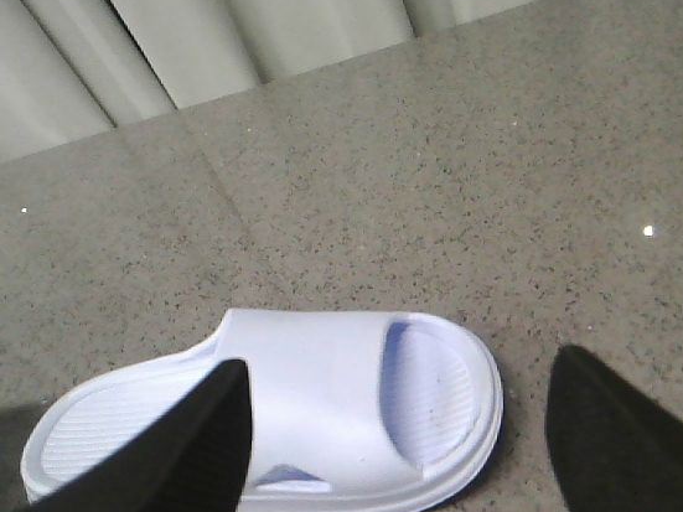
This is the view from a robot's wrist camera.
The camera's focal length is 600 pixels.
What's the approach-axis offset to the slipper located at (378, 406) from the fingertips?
109 mm.
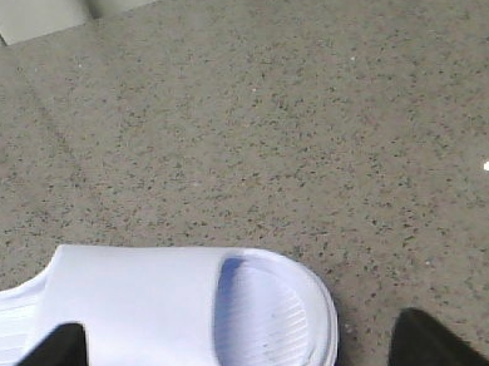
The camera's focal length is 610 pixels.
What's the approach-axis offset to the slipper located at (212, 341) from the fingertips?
111 mm.
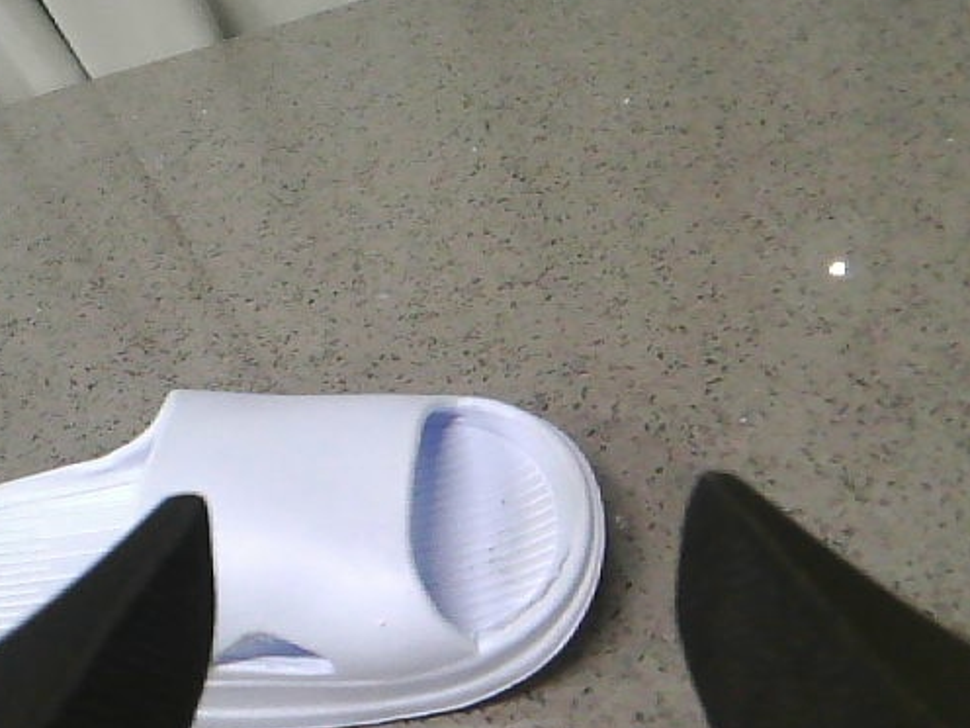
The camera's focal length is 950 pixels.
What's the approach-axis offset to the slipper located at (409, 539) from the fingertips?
111 mm.
